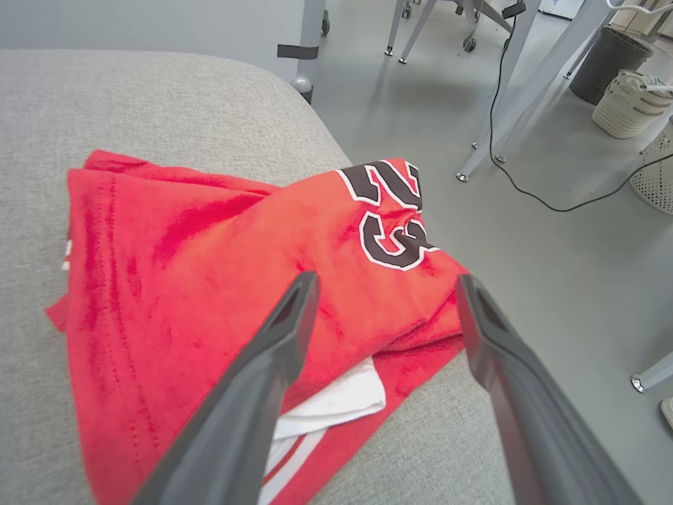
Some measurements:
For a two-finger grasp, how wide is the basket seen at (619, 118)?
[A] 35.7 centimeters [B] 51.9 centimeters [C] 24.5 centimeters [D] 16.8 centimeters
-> D
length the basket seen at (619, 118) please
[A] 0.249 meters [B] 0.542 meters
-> A
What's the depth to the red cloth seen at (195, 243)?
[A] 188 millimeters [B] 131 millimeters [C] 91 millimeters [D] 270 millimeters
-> A
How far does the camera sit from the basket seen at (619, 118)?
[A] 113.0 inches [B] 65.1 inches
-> B
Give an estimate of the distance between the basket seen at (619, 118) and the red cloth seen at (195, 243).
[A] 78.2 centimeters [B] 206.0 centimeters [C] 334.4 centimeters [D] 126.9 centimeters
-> B
